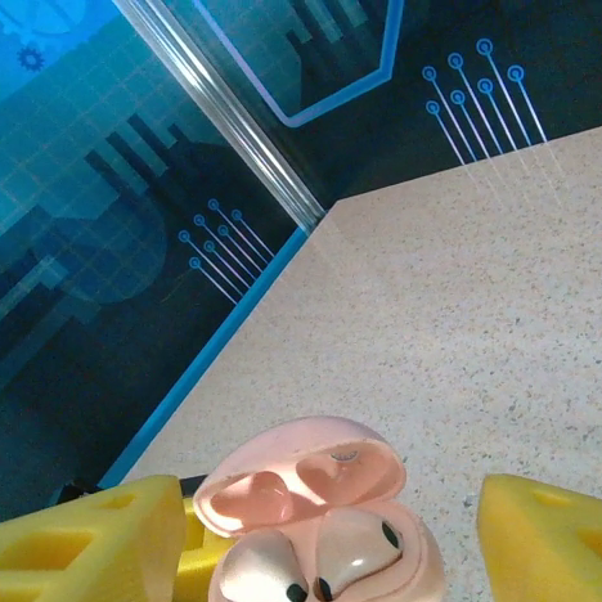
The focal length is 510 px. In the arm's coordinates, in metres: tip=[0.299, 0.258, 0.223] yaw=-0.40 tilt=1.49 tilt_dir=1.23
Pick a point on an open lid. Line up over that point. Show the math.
Open lid: at (295, 483)
Going straight down, the gripper lands at: (354, 523)
Offset right in the image ~ -0.011 m
Offset up in the image ~ 0.011 m
Image right, in the arm's axes = (cos(yaw), sin(yaw)) = (cos(-0.40), sin(-0.40)) = (0.921, -0.389)
Image up, in the arm's axes = (-sin(yaw), cos(yaw)) = (0.389, 0.921)
Move = offset right * image right + offset up * image up = -0.011 * (0.921, -0.389) + 0.011 * (0.389, 0.921) = (-0.006, 0.014) m
Goal = tip + move = (0.299, 0.258) + (-0.006, 0.014) = (0.293, 0.272) m
Distance to move = sqrt((-0.006)**2 + 0.014**2) = 0.015 m
Lined up already (within 0.02 m)? 0.015 < 0.02, so yes
